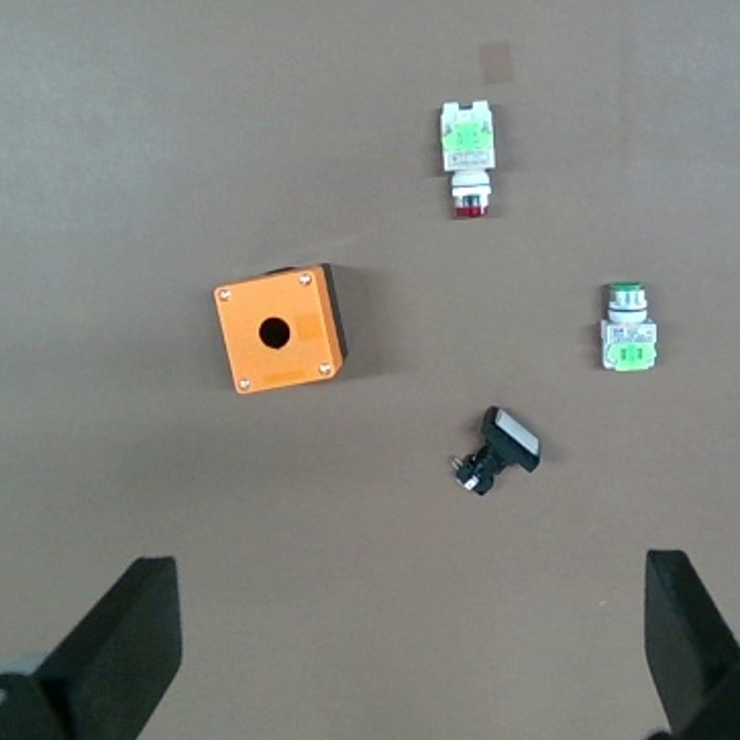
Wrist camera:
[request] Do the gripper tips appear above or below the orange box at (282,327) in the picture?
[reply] In the picture, the gripper tips are below the orange box at (282,327).
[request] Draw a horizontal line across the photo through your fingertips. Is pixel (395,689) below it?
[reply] Yes.
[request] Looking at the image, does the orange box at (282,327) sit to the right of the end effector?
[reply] no
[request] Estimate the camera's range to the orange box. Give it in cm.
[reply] About 55.5 cm from the camera.
